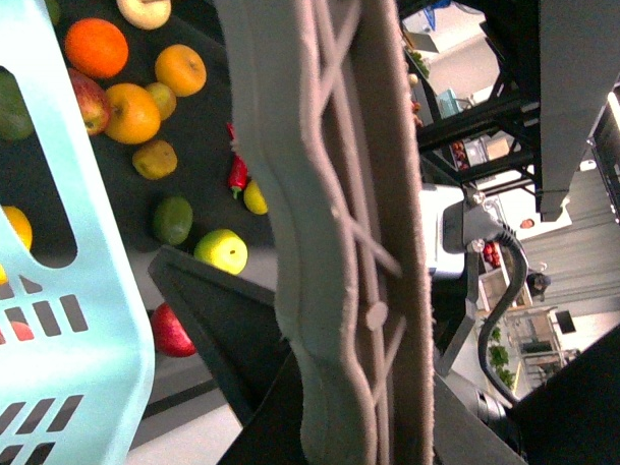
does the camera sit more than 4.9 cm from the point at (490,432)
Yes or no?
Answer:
yes
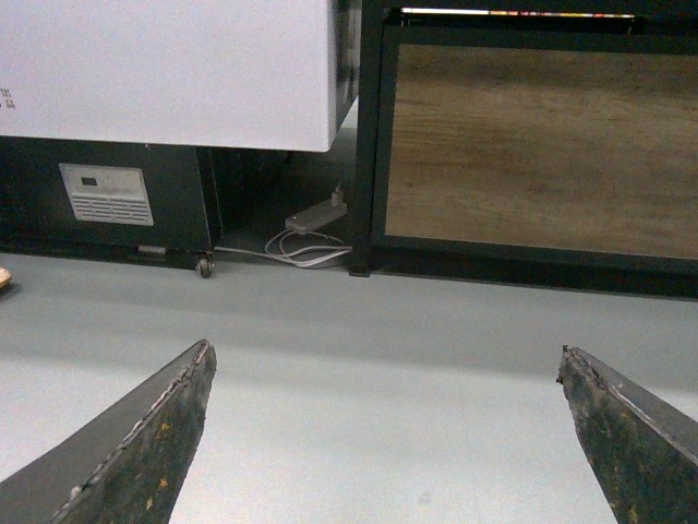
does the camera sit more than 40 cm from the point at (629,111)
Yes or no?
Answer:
yes
